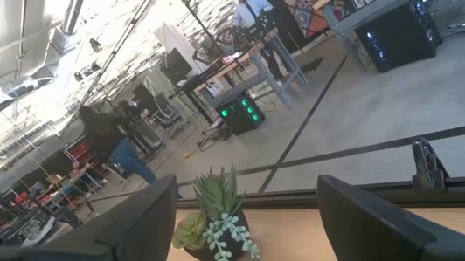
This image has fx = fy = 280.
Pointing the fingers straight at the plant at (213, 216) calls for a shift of 2.8 cm to the left and 17.5 cm down.
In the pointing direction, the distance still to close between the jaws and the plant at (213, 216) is 22.6 cm.
